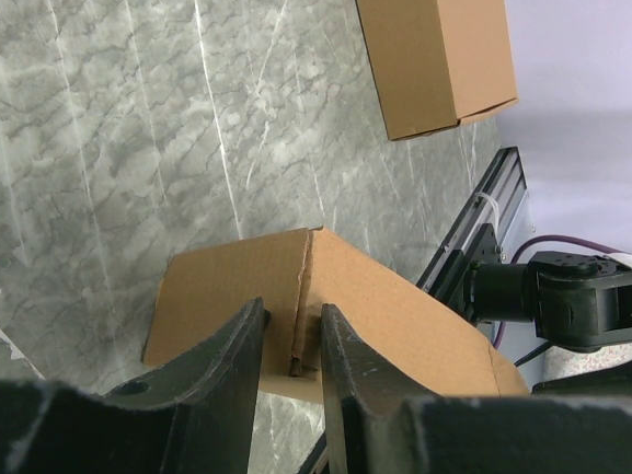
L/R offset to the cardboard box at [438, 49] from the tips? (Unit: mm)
100 to the right

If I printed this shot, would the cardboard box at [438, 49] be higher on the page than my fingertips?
yes

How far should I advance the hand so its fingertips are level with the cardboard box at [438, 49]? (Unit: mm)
243

